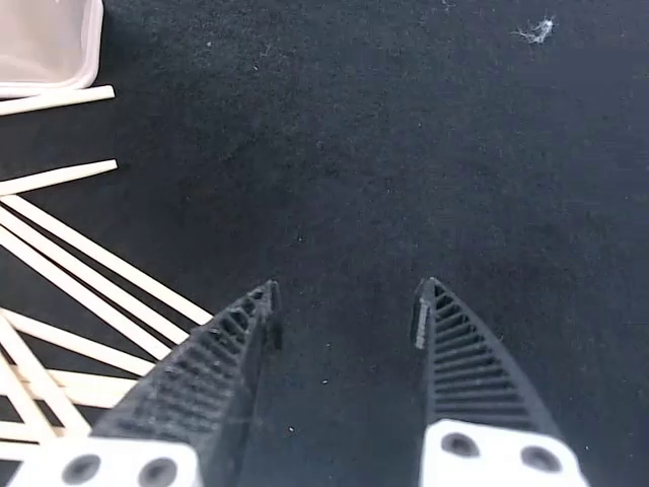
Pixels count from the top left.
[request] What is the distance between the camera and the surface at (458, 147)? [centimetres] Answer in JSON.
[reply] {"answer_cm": 24.2}
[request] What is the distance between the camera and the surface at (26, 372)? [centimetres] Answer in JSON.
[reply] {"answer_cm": 17.6}
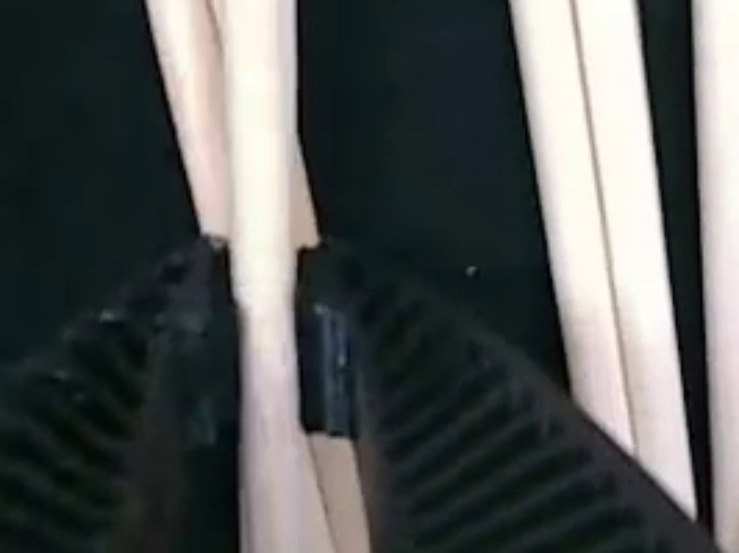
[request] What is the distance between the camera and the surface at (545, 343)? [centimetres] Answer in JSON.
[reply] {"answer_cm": 13.9}
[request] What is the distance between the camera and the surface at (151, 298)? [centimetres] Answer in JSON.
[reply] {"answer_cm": 12.0}
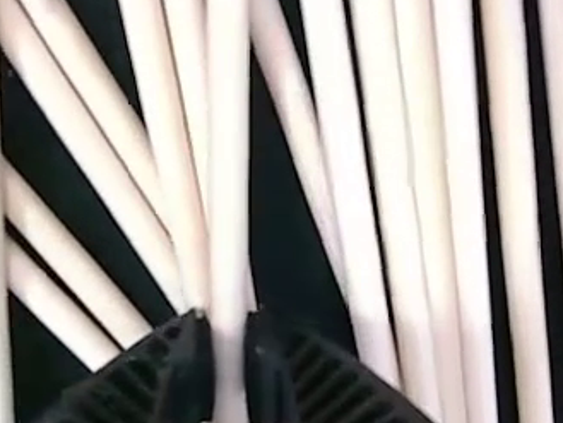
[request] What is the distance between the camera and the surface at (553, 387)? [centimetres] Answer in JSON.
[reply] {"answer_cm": 14.0}
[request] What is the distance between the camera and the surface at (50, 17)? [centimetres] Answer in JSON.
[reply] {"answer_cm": 12.0}
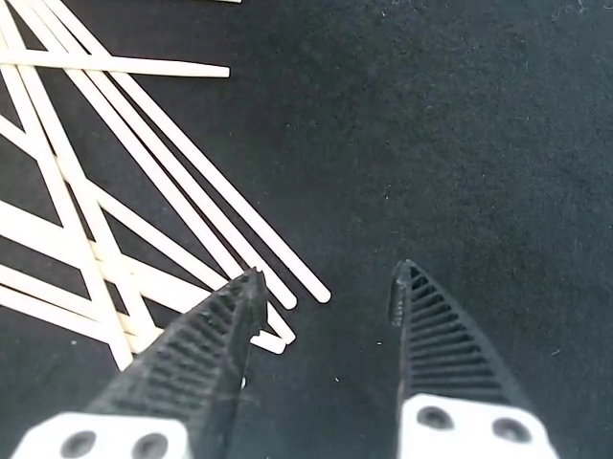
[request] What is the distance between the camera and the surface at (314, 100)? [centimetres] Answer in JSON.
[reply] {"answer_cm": 20.2}
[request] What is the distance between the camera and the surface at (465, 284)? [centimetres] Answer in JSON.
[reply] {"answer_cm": 19.3}
